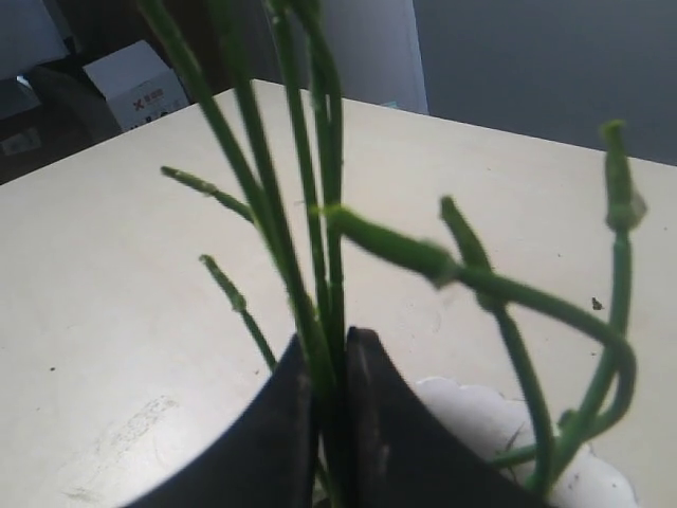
[request] what depth is point x=476, y=176 at
A. 22.1in B. 14.8in
[reply] B. 14.8in
[request] How much more depth does point x=111, y=424 have than point x=428, y=467?
A. 14.2in B. 8.1in
[reply] B. 8.1in
[request] Roughly how far is point x=428, y=467 from point x=492, y=71 in the actual scene?
A. 17.0in B. 67.6in C. 33.9in
[reply] C. 33.9in
[request] is point x=642, y=260 more distant from the lens than point x=183, y=174
A. No B. Yes
[reply] A. No
